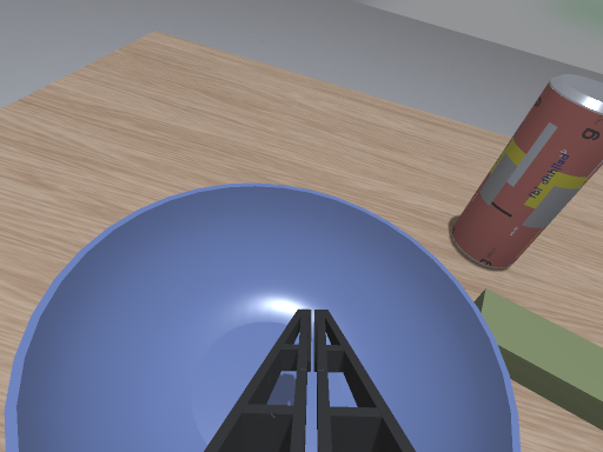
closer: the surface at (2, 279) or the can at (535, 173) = surface at (2, 279)
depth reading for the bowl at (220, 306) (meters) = 0.213
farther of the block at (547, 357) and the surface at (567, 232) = surface at (567, 232)
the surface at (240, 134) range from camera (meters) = 0.358
